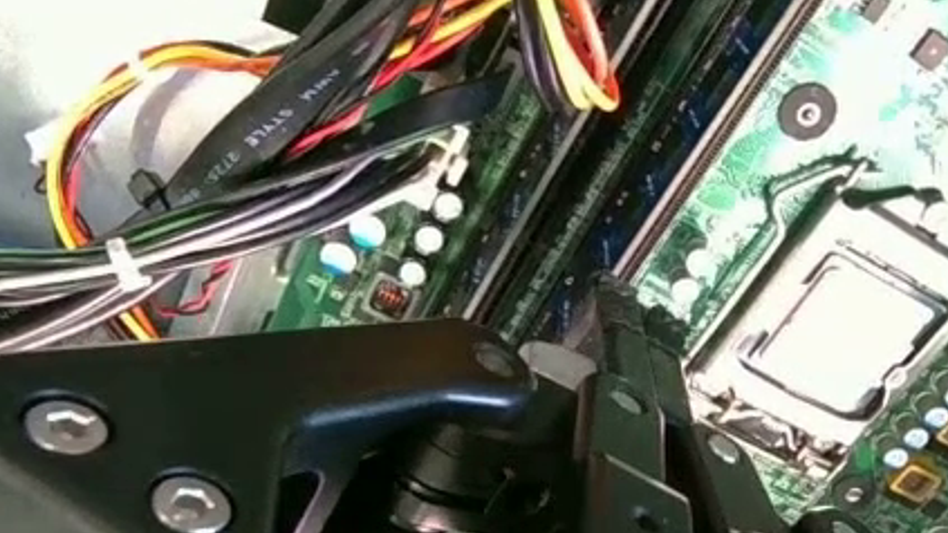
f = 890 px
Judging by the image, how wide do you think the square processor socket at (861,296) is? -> That'd be about 2.2 inches.
